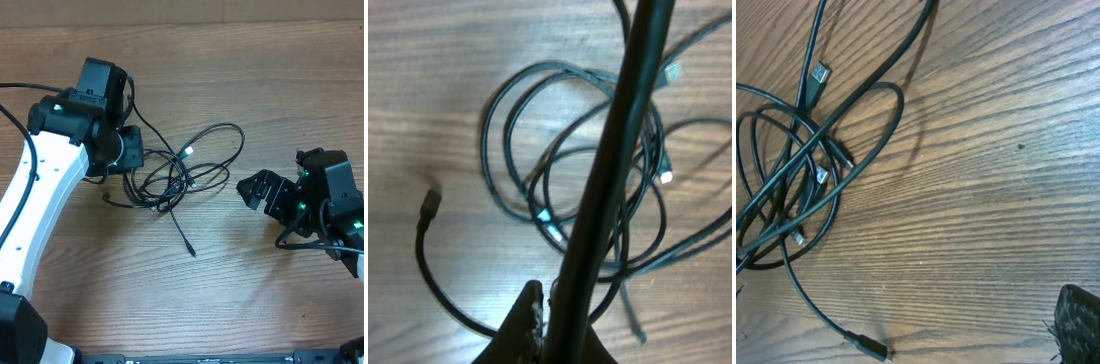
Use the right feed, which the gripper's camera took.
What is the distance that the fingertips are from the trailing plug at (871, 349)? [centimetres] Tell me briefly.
About 18.6 cm straight-line.
